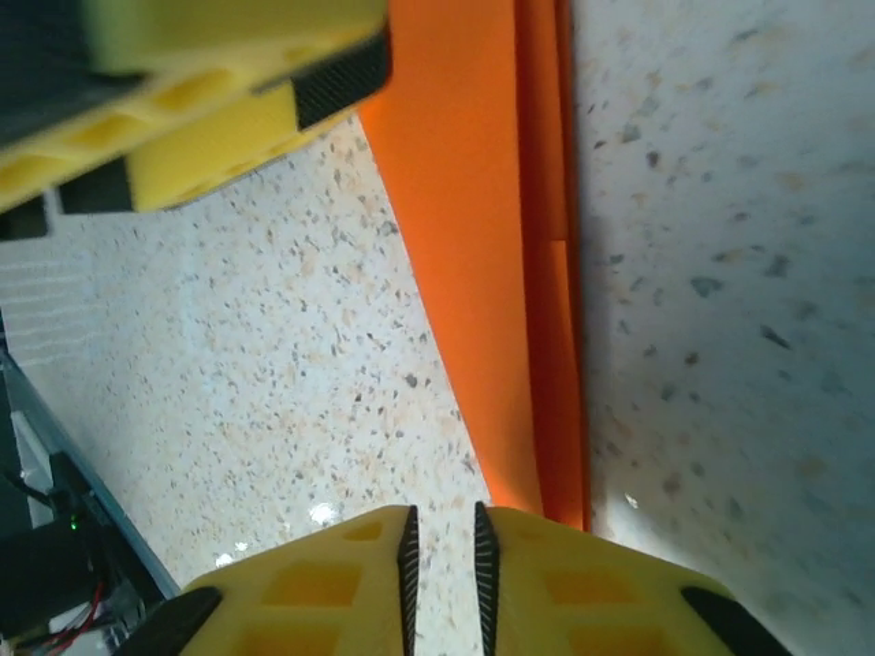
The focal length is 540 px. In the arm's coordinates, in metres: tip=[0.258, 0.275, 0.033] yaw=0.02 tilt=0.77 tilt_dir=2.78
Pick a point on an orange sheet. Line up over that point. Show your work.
Orange sheet: at (469, 123)
Spot straight below the gripper: (519, 486)
Error right in the image ≈ -0.012 m
Error up in the image ≈ 0.071 m
Image right, in the arm's axes = (cos(yaw), sin(yaw)) = (cos(0.02), sin(0.02)) = (1.000, 0.020)
Image up, in the arm's axes = (-sin(yaw), cos(yaw)) = (-0.020, 1.000)
Move = error right × image right + error up × image up = -0.012 × (1.000, 0.020) + 0.071 × (-0.020, 1.000) = (-0.013, 0.071) m
Target = tip + move = (0.258, 0.275) + (-0.013, 0.071) = (0.245, 0.346) m
Length of the move = √((-0.013)² + 0.071²) = 0.072 m
Lined up already (within 0.02 m)? 0.072 ≥ 0.02, so no
